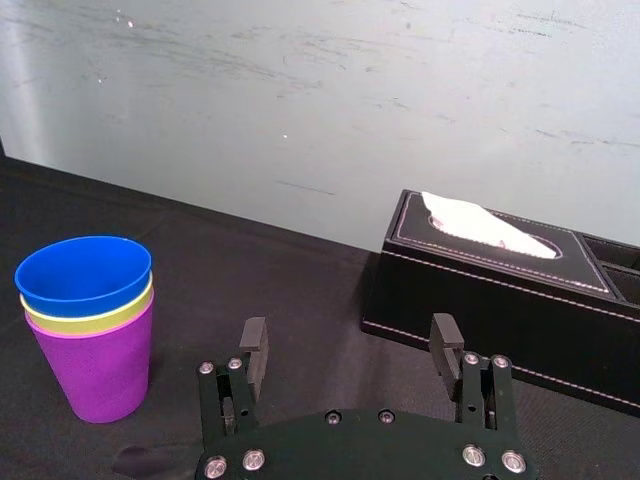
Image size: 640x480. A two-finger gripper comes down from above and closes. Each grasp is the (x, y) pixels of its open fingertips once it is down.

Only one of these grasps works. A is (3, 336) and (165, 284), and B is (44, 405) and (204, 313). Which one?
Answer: A

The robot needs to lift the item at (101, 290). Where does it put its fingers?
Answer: [[1, 328], [172, 293]]

